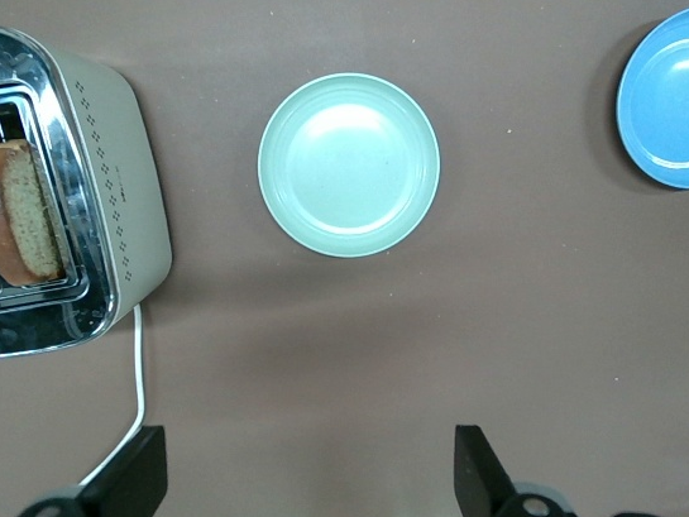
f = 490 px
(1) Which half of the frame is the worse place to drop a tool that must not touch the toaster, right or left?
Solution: Left
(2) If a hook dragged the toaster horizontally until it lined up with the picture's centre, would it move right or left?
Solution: Right
